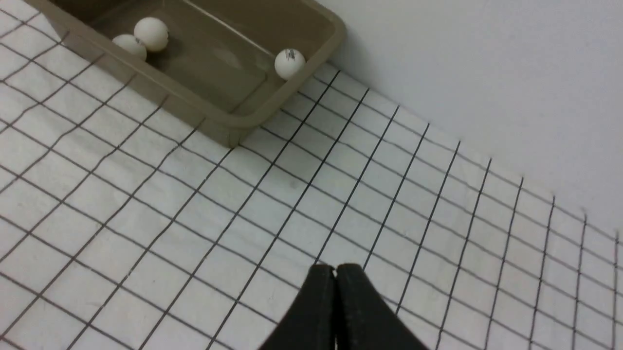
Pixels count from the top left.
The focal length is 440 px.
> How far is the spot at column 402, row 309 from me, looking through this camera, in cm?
45.0 cm.
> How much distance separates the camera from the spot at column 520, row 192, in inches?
22.9 in.
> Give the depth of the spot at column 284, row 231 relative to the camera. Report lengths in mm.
462 mm.
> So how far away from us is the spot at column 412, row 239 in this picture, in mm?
499 mm.
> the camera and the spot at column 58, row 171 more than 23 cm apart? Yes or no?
Yes.
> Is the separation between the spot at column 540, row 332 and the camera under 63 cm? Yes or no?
Yes.
